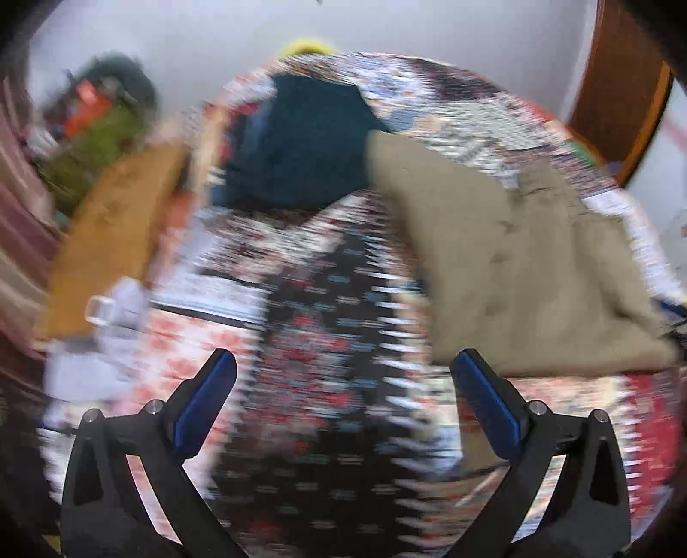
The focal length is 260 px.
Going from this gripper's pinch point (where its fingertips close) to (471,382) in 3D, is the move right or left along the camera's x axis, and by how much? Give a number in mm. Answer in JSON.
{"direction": "right", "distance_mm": 49}

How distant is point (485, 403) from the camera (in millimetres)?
74

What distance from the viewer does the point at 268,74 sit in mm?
495

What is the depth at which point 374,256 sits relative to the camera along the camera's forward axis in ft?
0.600

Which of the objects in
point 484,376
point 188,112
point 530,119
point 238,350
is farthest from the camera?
point 188,112

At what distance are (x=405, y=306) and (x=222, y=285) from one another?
7.61 inches

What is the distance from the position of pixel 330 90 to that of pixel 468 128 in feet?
0.874

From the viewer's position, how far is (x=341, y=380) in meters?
0.135

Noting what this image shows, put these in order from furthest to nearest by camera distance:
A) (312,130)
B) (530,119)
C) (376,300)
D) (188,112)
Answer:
(188,112), (530,119), (312,130), (376,300)

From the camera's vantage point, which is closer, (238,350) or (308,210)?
(238,350)

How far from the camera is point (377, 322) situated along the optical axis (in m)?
0.150

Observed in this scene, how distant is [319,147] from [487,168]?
22.5 cm

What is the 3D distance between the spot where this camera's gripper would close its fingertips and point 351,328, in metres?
0.026

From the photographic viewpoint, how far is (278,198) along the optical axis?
0.977 ft

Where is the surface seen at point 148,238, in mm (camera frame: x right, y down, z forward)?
(-324, -63, 344)

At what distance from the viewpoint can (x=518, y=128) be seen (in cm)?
41.6

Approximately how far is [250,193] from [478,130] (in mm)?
348

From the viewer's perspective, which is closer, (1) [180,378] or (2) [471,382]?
(2) [471,382]

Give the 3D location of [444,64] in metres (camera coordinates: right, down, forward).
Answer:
(0.290, -0.621, 0.542)

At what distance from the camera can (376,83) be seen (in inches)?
20.33

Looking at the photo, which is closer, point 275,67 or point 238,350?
point 238,350

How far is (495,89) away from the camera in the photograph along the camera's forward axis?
18.61 inches

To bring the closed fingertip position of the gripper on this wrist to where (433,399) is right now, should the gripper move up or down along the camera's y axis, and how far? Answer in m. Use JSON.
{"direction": "down", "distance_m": 0.022}

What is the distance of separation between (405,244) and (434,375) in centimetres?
9.7

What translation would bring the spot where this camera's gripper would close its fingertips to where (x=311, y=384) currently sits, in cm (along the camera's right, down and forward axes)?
(-2.0, 2.9, 1.6)

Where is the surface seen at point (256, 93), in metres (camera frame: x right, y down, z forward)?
(-0.203, -0.418, 0.470)

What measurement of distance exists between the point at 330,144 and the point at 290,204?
0.376 feet
